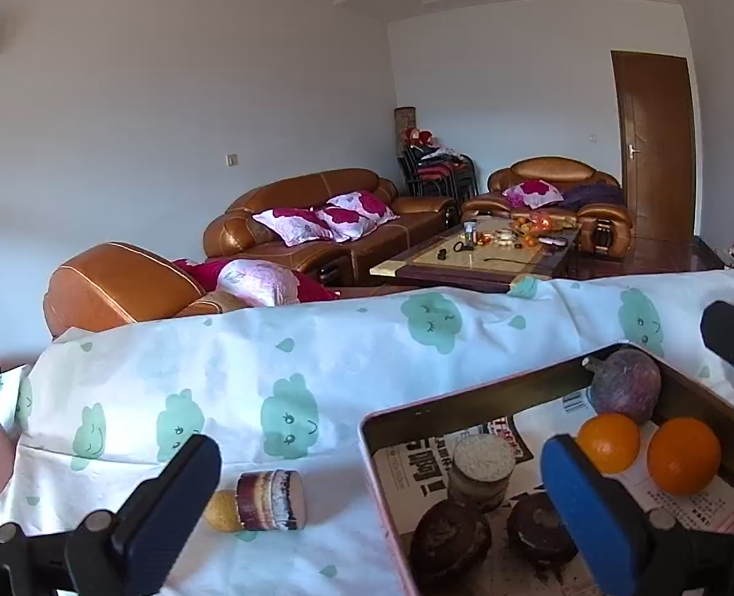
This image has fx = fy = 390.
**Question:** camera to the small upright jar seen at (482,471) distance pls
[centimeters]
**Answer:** 16.8

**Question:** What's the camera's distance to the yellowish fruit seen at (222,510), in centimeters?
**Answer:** 17.4

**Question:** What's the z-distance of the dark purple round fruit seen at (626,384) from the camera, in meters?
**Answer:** 0.191

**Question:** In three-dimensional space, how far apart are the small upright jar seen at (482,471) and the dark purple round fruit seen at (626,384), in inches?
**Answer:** 4.3

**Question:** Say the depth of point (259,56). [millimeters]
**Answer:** 2674

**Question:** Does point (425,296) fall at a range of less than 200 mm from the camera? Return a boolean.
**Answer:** false

